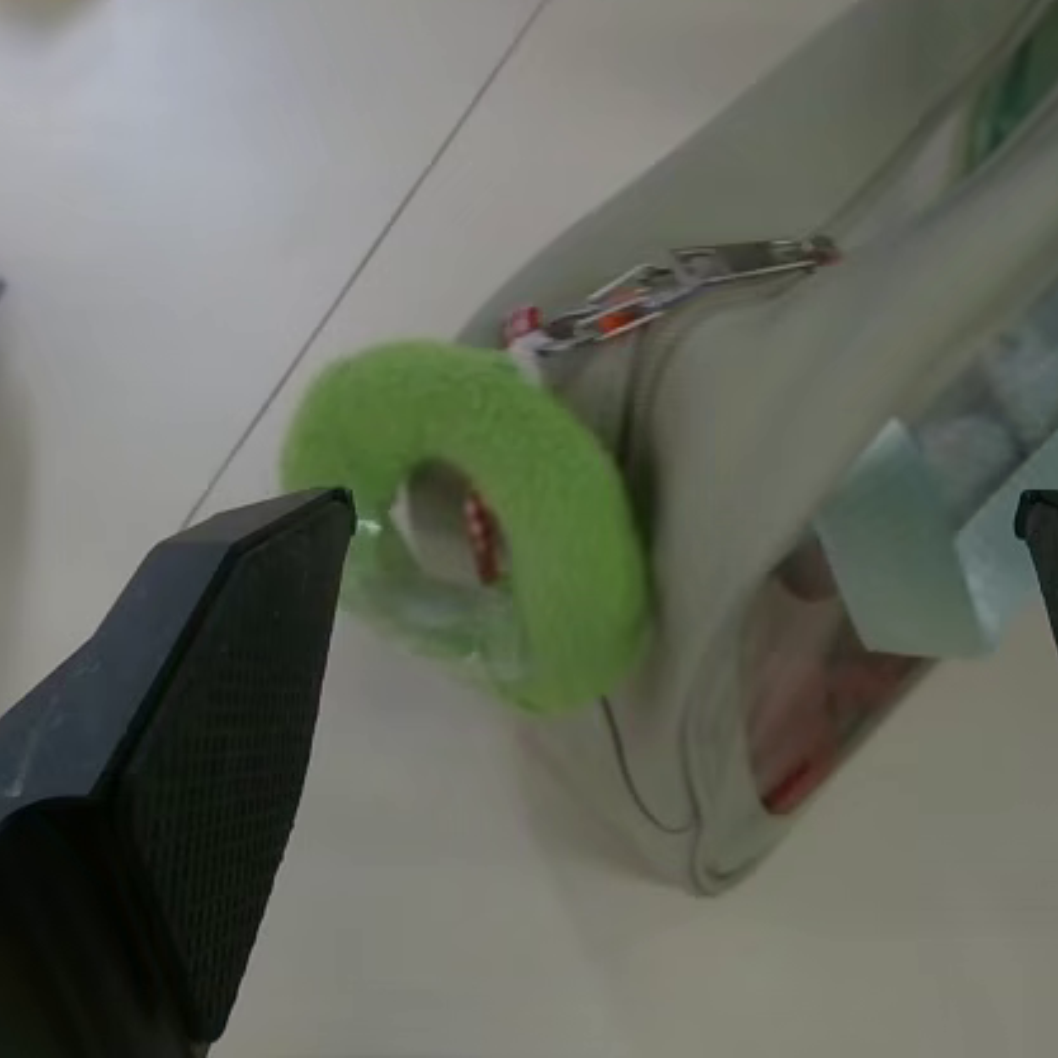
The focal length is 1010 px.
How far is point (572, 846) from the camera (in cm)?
26.9
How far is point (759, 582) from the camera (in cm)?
16.0
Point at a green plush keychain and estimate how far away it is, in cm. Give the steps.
Pixel: (556, 633)
Opposite edges: (301, 409), (646, 608)
Apparent size = √((646 - 301)² + (608 - 409)²) = 398 px
Actual size ≈ 6.9 cm
Distance = focal length × actual size / apparent size = 1010 × 6.9 / 398 = 17.5 cm
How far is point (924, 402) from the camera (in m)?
0.178
